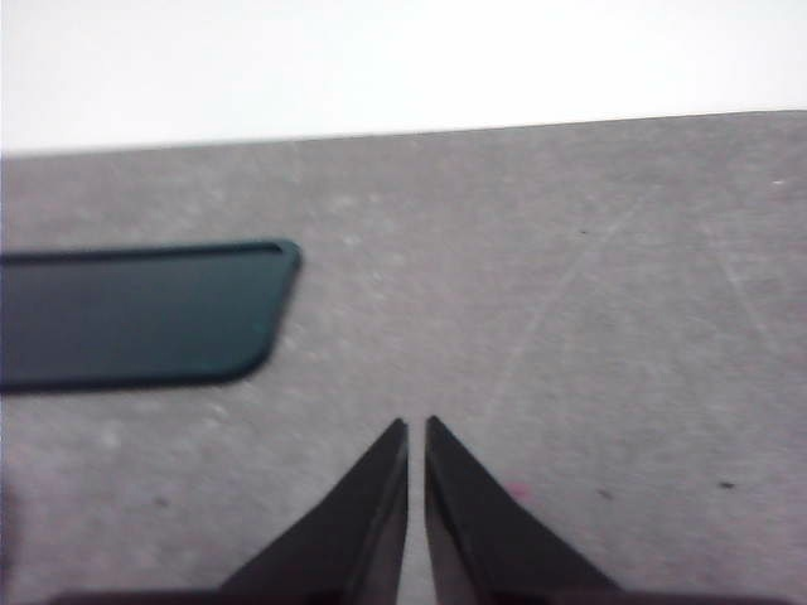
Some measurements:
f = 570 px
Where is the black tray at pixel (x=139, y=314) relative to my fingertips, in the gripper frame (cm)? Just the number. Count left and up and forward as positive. (18.2, -7.3, 24.7)
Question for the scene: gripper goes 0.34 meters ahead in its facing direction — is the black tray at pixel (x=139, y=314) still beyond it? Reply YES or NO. NO
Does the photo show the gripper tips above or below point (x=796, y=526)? above
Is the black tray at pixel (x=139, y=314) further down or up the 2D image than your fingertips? up
